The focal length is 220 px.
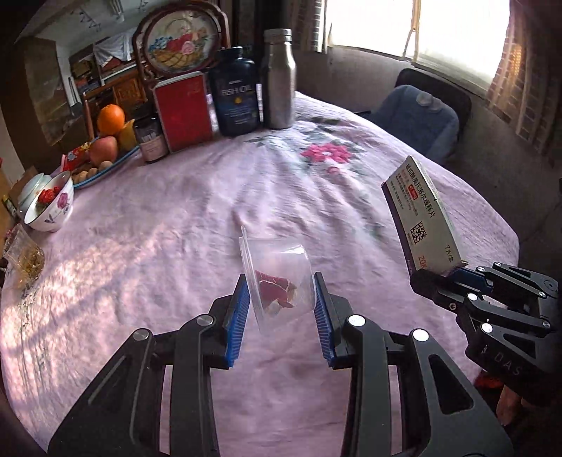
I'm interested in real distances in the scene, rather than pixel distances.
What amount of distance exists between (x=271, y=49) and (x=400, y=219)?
1.220ft

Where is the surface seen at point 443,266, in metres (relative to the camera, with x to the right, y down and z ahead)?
(0.110, 0.028, 0.115)

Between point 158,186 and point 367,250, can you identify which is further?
point 158,186

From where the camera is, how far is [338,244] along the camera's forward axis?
0.222 meters

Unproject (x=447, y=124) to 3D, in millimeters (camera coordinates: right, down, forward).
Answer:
(697, -424, 636)

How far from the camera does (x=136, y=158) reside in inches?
14.62

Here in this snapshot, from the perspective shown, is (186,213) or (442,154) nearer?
(186,213)

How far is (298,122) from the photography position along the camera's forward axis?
439mm

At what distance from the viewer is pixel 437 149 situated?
0.702 m

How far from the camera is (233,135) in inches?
15.71

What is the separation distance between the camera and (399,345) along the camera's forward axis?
65mm

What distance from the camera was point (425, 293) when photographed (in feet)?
0.406

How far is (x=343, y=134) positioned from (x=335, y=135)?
0.053ft

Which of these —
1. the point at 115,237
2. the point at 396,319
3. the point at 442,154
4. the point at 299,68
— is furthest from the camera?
the point at 299,68

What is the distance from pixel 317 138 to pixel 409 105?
757 millimetres

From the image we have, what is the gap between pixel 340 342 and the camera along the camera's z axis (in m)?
0.074

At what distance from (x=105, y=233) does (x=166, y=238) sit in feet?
0.397

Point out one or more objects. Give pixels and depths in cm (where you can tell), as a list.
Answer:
- flowered bowl (48, 204)
- clear plastic cup (277, 277)
- pink flowered tablecloth (175, 218): 25.6 cm
- steel bottle (279, 81): 34.9 cm
- window (421, 27)
